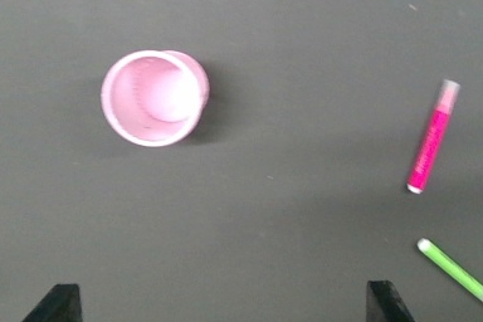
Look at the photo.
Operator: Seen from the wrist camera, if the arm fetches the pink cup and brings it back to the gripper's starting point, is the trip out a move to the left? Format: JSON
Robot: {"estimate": "yes"}
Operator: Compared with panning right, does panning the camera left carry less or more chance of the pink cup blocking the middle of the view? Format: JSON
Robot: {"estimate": "more"}
